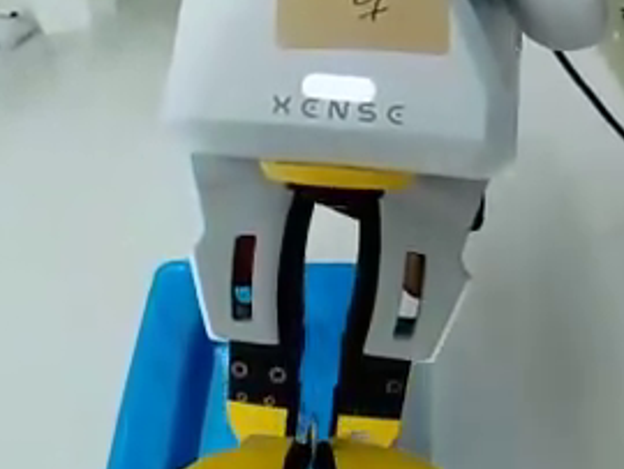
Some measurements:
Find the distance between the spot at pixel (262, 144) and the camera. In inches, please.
Approximately 2.8 inches.
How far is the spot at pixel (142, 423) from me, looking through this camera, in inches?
Approximately 8.2 inches.
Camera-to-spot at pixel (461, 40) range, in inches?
Approximately 2.5 inches.
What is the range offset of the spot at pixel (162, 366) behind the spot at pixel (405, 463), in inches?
Approximately 5.6 inches.
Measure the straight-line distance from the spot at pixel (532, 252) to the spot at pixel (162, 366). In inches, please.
Approximately 9.1 inches.
